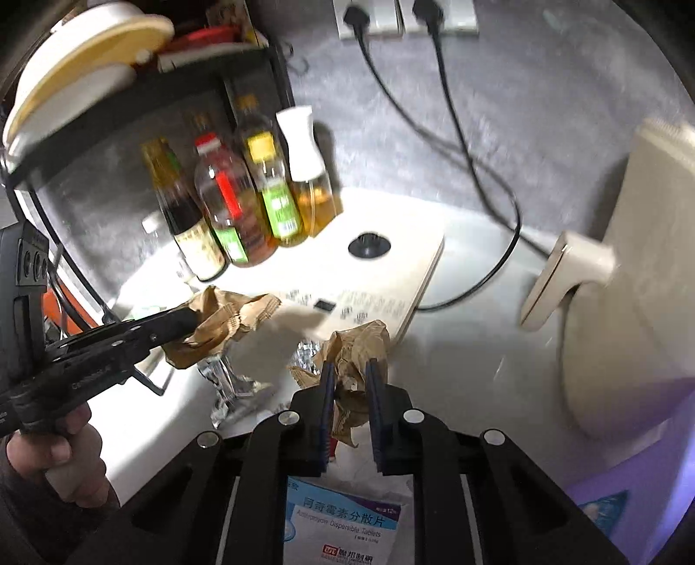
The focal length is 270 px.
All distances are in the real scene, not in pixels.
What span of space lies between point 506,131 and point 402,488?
379 millimetres

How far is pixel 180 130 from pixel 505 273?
0.577m

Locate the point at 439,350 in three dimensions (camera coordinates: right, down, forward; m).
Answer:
(0.094, 0.055, 0.262)

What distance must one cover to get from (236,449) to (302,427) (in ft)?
0.068

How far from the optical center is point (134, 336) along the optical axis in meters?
0.113

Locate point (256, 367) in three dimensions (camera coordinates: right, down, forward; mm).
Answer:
(-102, 78, 282)

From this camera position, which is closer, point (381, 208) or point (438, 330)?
point (438, 330)

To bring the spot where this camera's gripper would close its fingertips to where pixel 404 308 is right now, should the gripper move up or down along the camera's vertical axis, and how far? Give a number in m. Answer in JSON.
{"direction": "up", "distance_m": 0.026}

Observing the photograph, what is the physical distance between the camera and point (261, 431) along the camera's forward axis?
63mm

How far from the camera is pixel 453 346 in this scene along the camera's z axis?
26.2 cm

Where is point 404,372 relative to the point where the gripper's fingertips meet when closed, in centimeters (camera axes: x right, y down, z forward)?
(5.5, 3.7, 12.3)

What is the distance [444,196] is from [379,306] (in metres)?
0.193

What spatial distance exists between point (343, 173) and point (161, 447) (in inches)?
18.53

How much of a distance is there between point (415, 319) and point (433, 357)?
0.171 ft

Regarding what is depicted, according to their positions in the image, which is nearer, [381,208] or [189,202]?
[189,202]

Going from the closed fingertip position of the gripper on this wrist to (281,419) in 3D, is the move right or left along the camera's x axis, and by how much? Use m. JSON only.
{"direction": "left", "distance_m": 0.020}

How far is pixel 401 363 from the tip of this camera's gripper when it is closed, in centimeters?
14.4

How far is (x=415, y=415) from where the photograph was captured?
0.235ft

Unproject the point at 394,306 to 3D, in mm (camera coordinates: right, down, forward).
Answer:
(49, 9, 276)

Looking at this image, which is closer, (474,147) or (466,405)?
(466,405)

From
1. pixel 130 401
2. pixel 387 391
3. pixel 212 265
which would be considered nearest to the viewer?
pixel 387 391

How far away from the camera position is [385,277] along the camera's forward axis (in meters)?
0.306

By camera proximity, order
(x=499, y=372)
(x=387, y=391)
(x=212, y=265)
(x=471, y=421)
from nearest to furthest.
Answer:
(x=387, y=391)
(x=471, y=421)
(x=499, y=372)
(x=212, y=265)

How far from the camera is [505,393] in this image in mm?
214

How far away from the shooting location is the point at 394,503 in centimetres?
14.7

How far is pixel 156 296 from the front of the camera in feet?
1.224

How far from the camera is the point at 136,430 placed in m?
0.230
